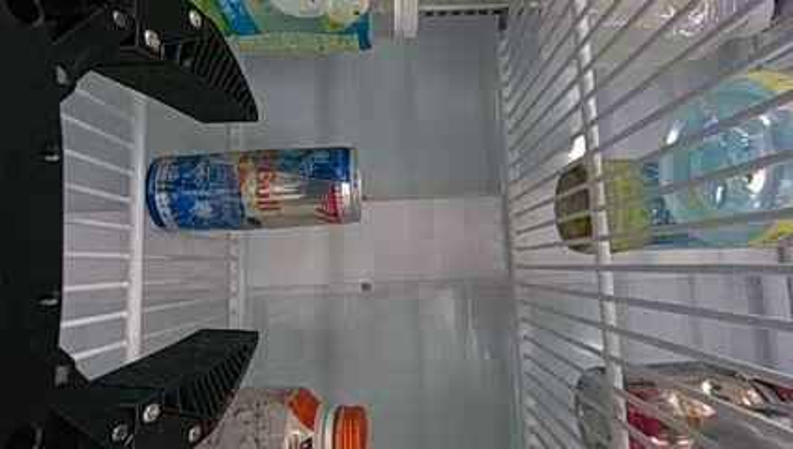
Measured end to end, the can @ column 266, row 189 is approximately 13.2 centimetres.
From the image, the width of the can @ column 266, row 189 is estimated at 4.8 centimetres.
